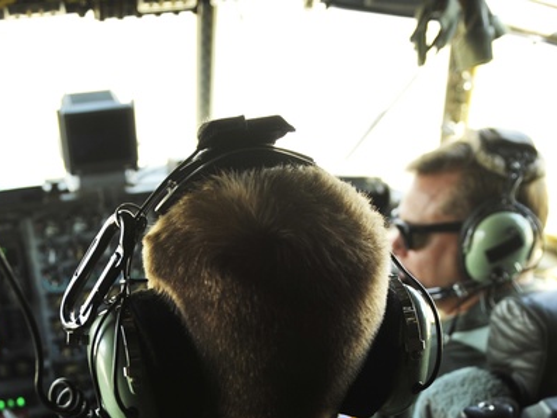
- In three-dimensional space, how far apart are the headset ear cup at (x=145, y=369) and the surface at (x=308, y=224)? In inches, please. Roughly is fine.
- 6 inches
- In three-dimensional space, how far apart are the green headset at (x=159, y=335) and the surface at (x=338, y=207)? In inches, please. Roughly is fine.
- 6 inches
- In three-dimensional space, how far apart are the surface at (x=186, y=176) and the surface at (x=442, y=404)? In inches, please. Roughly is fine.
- 17 inches
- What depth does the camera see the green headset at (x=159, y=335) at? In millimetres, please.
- 729 millimetres
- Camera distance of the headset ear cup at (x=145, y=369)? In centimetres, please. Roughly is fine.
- 73 centimetres
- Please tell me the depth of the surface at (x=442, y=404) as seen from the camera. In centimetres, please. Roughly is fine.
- 103 centimetres
